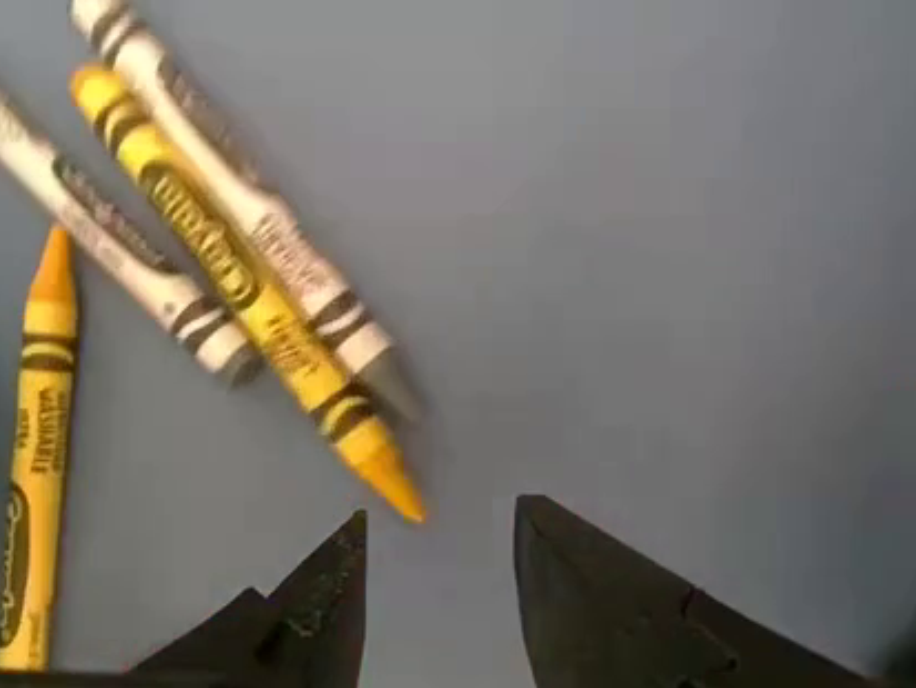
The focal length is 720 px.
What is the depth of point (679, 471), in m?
0.116
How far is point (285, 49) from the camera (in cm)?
12.1
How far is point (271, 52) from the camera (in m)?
0.121
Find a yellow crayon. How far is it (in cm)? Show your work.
Pixel: (322, 387)
Edges: (84, 67), (422, 518)
Size in the image = √((422 - 84)² + (518 - 67)²) = 564 px
True size ≈ 9.3 cm
Distance = focal length × true size / size in the image = 720 × 9.3 / 564 = 11.9 cm
